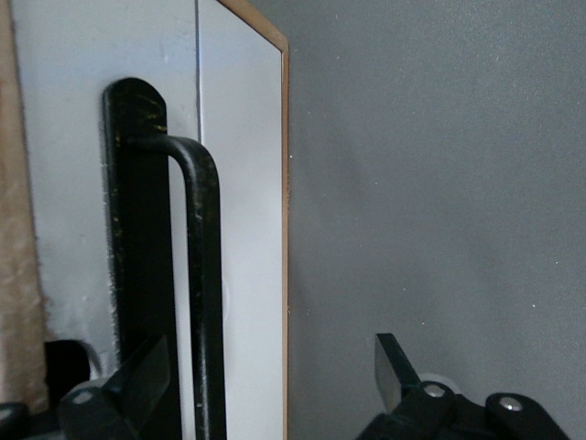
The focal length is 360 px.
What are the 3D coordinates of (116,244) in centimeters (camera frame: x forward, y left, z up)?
(12.8, 6.5, -0.7)

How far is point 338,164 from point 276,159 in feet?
0.157

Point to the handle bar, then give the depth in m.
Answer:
[206,274], 0.126 m

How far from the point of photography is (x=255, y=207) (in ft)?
0.782

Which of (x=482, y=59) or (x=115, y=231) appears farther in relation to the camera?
(x=482, y=59)

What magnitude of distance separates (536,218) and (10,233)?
0.270m

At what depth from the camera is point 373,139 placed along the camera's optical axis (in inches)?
10.23

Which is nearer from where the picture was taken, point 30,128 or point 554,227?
point 30,128

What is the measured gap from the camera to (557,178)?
0.222m

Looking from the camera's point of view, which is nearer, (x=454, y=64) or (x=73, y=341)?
(x=73, y=341)

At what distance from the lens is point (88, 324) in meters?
0.121

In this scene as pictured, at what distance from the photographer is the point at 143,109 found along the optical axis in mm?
135

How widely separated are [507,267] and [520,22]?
15.5 centimetres

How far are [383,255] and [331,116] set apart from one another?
0.366 feet

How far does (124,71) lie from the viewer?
131 millimetres

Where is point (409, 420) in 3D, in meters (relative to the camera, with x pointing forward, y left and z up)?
(0.088, -0.028, -0.049)

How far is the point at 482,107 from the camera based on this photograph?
0.760 ft

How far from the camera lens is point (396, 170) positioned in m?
0.256
